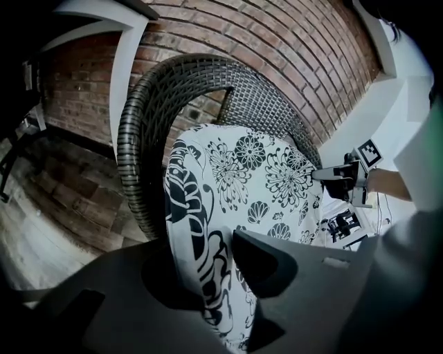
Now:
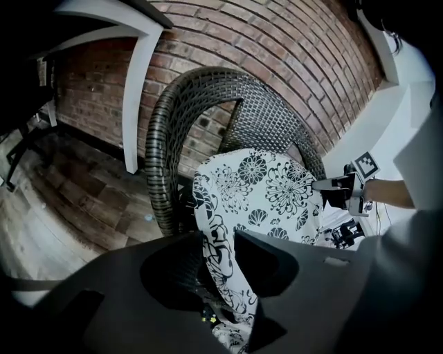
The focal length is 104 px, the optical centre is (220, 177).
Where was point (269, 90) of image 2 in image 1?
[262, 79]
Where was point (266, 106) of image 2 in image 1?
[259, 95]
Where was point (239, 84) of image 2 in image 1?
[229, 71]
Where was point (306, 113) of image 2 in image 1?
[301, 103]
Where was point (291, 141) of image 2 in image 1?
[286, 131]
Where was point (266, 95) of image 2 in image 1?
[258, 83]
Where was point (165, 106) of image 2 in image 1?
[139, 96]
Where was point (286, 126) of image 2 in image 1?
[281, 116]
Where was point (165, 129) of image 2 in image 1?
[138, 122]
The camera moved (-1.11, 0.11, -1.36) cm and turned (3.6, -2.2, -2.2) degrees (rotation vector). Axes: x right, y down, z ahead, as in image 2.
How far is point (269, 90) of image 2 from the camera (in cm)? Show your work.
In image 1: (262, 79)
Lens distortion: too large to triangulate
Depth: about 26.2 cm
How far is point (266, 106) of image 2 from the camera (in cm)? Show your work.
In image 1: (259, 95)
Lens distortion: too large to triangulate
Depth: about 28.3 cm
